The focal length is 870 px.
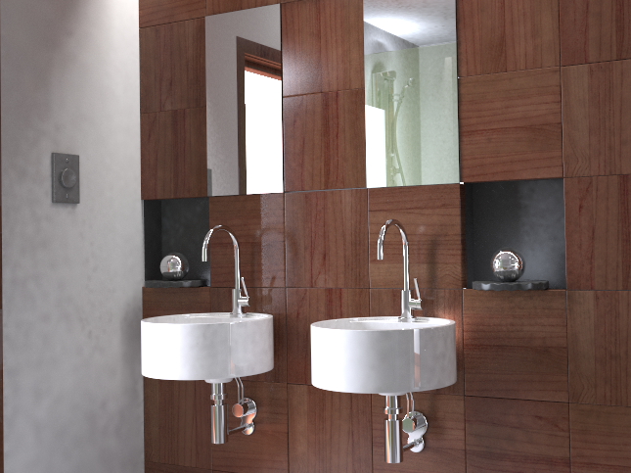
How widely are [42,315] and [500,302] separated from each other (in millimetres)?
1454

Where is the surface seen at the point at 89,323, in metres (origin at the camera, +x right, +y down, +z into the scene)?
(-0.77, 0.30, 3.03)

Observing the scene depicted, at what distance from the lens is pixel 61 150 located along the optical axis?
9.62ft

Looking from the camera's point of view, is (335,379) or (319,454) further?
(319,454)

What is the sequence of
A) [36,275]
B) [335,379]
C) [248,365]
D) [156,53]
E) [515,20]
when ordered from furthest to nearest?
[156,53] → [36,275] → [248,365] → [515,20] → [335,379]

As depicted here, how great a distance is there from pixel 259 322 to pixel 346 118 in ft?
2.31

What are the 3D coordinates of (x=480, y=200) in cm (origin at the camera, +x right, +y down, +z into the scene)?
(52, -11, 267)

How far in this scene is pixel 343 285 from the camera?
2795 millimetres

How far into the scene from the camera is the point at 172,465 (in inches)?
125

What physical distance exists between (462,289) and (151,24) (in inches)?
60.5

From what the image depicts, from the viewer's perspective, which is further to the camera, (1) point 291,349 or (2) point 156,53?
(2) point 156,53

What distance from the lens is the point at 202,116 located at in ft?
10.2

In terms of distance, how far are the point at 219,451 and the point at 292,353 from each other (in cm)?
47

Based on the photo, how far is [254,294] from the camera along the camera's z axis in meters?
2.98

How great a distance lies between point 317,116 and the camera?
285 centimetres

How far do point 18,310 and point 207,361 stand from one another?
25.2 inches

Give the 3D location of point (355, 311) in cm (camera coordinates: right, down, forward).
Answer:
(13, 24, 277)

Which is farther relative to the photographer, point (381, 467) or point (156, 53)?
point (156, 53)

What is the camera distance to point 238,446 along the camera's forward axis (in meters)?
3.01

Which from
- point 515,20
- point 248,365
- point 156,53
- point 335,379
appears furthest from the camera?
point 156,53

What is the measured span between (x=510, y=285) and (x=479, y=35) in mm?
754

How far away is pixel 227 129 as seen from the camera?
3.03 m

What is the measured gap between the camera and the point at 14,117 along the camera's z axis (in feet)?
9.10
